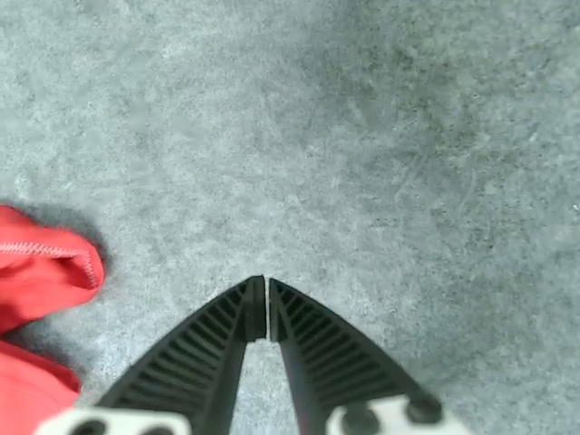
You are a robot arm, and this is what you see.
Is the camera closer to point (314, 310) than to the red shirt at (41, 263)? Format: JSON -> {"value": true}
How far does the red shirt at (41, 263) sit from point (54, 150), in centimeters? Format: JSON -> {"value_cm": 6.4}
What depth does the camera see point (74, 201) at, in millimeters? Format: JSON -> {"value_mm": 241}
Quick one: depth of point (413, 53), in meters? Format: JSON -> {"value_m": 0.211}
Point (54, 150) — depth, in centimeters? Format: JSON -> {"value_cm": 23.6}
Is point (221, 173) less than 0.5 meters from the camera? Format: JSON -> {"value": true}
